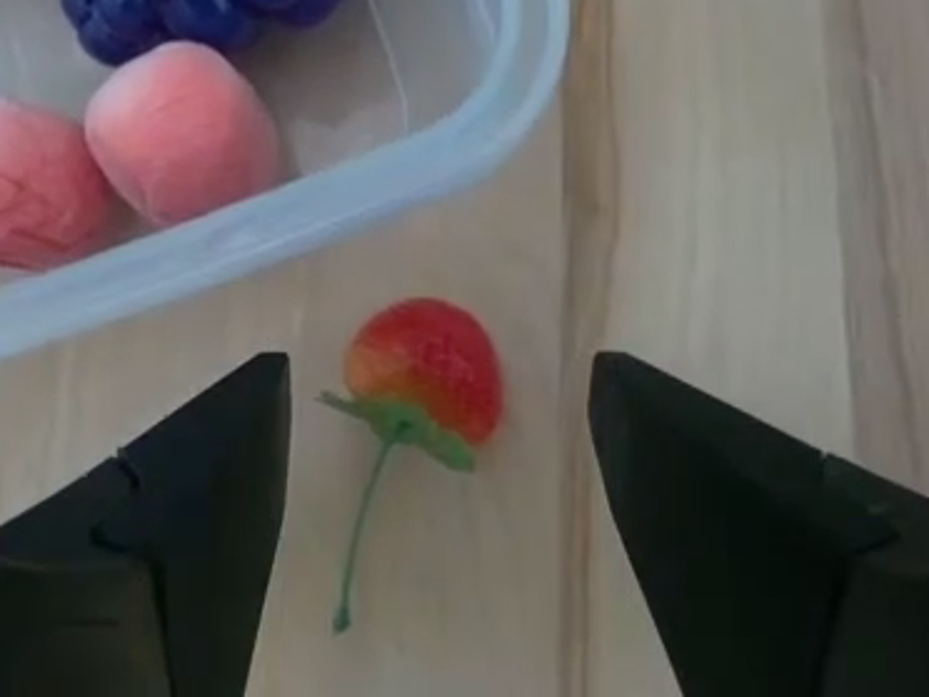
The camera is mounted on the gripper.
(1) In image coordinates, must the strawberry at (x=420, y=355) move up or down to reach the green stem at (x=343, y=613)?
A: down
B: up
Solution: A
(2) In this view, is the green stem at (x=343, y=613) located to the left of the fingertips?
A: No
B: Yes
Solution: B
